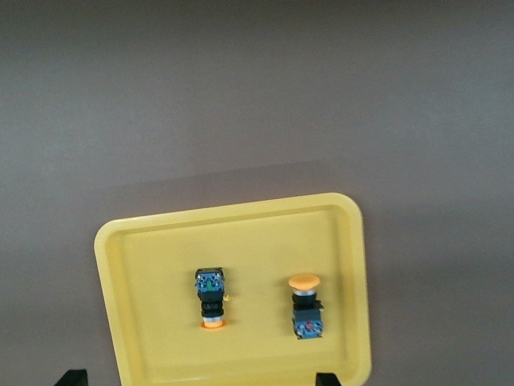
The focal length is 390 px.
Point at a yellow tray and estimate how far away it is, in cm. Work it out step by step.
Location: (174, 362)
Edges: (108, 318), (365, 289)
Apparent size = √((365 - 108)² + (318 - 289)²) = 259 px
Actual size ≈ 33.5 cm
Distance = focal length · actual size / apparent size = 390 · 33.5 / 259 = 50.4 cm
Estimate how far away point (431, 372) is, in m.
0.529
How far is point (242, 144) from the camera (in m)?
0.486
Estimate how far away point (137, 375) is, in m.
0.537
